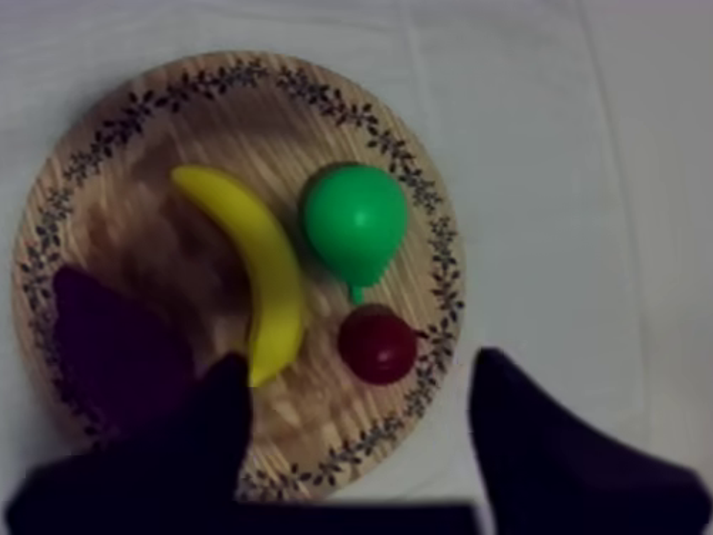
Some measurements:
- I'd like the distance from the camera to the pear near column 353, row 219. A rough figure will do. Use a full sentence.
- Along the camera's viewing axis, the pear near column 353, row 219 is 325mm out.
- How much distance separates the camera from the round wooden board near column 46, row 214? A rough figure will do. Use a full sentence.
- From where the picture was taken, the round wooden board near column 46, row 214 is about 295mm away.
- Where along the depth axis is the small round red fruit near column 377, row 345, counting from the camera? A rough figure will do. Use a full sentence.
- The distance between the camera and the small round red fruit near column 377, row 345 comes out to 342mm.
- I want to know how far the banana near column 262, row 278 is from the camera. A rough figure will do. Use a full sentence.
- The distance between the camera and the banana near column 262, row 278 comes out to 324mm.
